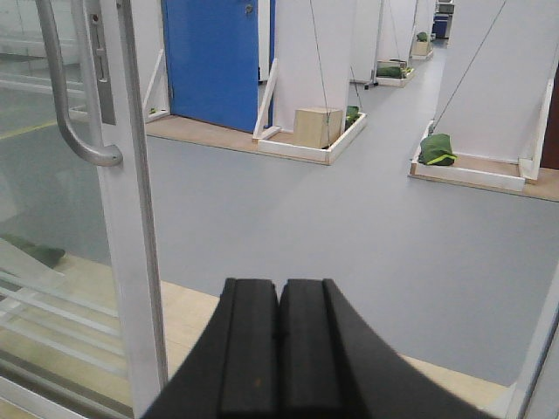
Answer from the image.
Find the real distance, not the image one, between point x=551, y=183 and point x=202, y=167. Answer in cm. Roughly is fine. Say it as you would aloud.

two hundred seven centimetres

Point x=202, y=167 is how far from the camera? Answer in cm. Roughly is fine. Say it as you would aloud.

two hundred sixty-nine centimetres

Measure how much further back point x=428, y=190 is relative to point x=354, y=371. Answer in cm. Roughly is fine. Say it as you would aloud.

two hundred thirty-four centimetres

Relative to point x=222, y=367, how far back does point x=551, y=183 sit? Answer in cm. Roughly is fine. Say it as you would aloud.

two hundred forty-seven centimetres

